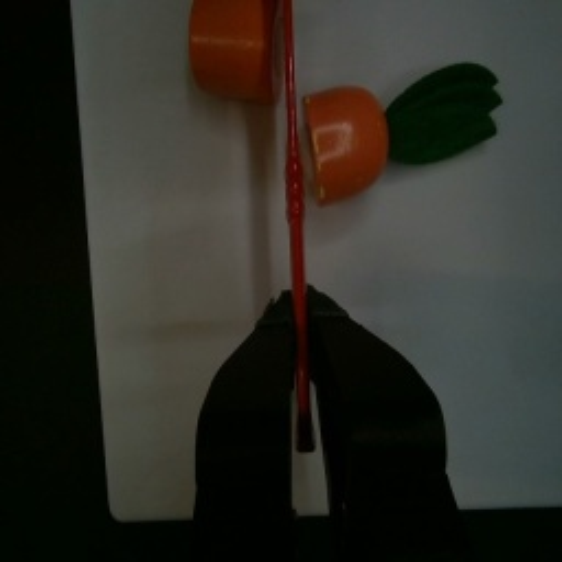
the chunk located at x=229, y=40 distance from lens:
14.9 cm
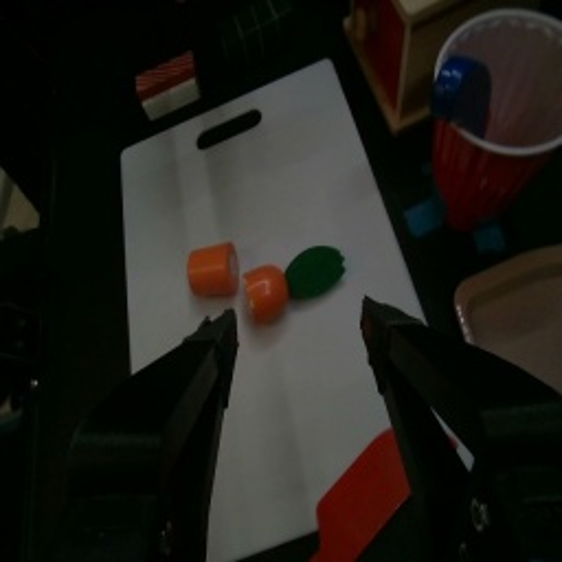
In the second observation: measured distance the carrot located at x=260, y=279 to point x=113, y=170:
25.4 cm
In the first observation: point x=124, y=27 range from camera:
19.0 cm
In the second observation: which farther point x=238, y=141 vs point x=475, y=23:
point x=238, y=141
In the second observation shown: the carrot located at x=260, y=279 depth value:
30.3 cm
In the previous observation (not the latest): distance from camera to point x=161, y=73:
18.9 cm
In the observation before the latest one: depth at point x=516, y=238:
17.4 cm
